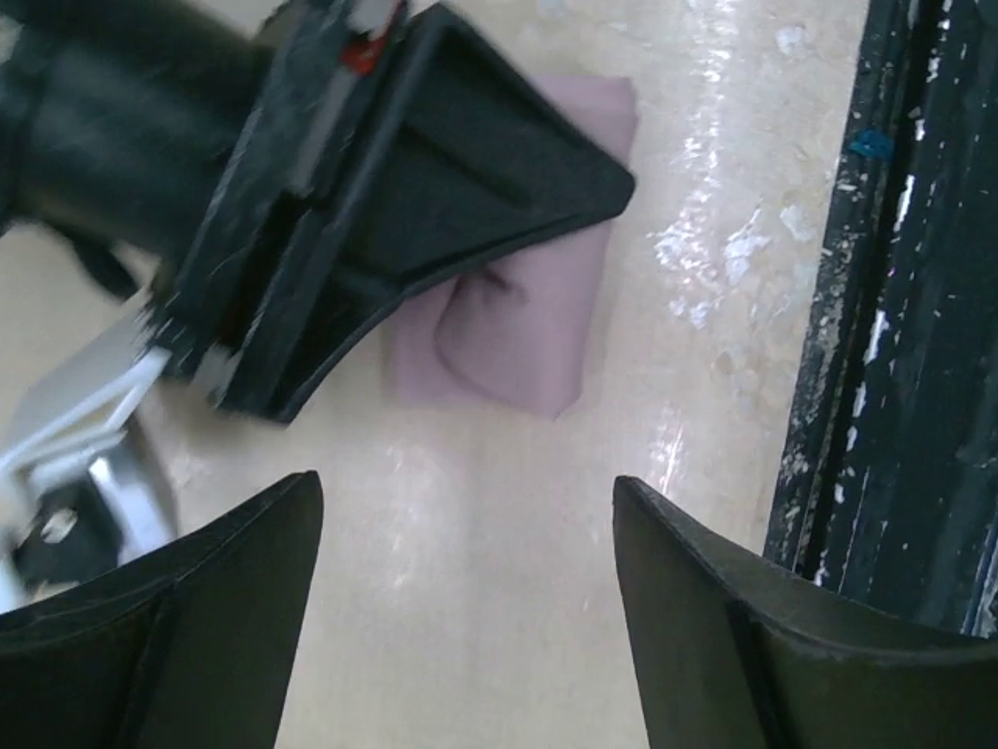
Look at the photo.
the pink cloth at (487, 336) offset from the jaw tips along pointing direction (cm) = 7
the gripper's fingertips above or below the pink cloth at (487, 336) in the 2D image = below
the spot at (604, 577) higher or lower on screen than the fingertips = lower
